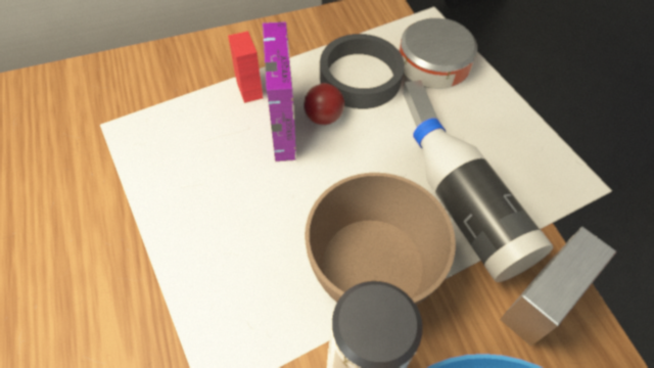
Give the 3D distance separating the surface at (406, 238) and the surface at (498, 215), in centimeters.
roughly 8.5 centimeters
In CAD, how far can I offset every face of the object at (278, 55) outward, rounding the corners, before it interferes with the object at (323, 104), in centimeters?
roughly 1.2 centimeters
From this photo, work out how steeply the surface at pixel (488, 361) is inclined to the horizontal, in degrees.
roughly 79°
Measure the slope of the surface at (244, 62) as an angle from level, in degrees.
roughly 90°
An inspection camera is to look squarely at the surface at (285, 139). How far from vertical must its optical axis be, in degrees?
roughly 90°
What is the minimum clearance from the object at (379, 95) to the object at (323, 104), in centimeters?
roughly 0.5 centimeters
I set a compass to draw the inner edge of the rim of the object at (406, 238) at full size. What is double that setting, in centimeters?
roughly 11.2 centimeters
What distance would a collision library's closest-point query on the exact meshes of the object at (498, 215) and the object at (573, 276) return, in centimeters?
roughly 0.5 centimeters
